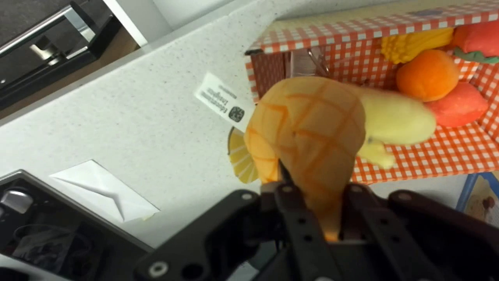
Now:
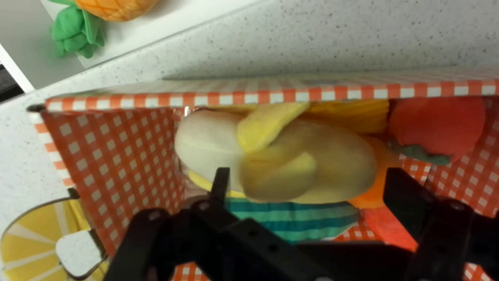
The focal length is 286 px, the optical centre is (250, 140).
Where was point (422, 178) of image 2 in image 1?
[468, 77]
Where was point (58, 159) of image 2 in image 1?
[254, 85]
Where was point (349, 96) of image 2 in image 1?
[456, 23]
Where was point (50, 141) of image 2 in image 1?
[252, 74]
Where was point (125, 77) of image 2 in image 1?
[246, 21]
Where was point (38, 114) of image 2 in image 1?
[249, 56]
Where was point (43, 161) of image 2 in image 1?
[175, 95]
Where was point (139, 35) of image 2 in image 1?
out of view
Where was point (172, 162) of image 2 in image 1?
hidden
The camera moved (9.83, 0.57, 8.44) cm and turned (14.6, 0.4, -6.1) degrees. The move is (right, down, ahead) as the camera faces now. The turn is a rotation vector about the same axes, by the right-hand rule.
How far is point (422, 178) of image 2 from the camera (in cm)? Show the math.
Same point in image 1: (468, 77)
Lens distortion: small
With the camera's turn undone = (468, 77) rotated by (-14.6, -0.4, 6.1) degrees = (464, 174)
Disparity in x = 464 − 422 = 42 px
Pixels from centre = 464 − 250 = 214 px
Depth = (focal length × move right − pixels from centre × move ahead) ÷ disparity = (286 × 9.83 − 214 × 8.44) ÷ 42 = (2811.38 − 1806.16) ÷ 42 = 1005.22 ÷ 42 = 23.9 cm
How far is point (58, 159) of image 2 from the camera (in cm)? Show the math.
Same point in image 1: (254, 85)
Lens distortion: small
With the camera's turn undone = (254, 85) rotated by (-14.6, -0.4, 6.1) degrees = (254, 159)
Disparity in x = 254 − 58 = 196 px
Pixels from centre = 254 − 250 = 4 px
Depth = (focal length × move right − pixels from centre × move ahead) ÷ disparity = (286 × 9.83 − 4 × 8.44) ÷ 196 = (2811.38 − 33.76) ÷ 196 = 2777.62 ÷ 196 = 14.2 cm
